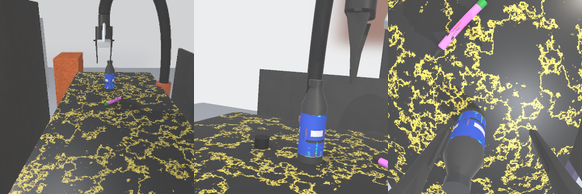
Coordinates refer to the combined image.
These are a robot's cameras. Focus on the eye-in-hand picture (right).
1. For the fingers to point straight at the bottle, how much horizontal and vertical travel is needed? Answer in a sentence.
In the plane at right angles to the fingers, the tool must move to align with the bottle by 2.9cm left and 5.3cm down.
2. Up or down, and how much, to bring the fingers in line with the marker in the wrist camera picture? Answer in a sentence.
On the wrist cam picture, the marker is away from where the fingers aim, vertically, by 10.4cm up.
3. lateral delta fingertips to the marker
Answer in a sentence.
In the left-right direction, the marker is displaced from the claw by 5.1cm left.
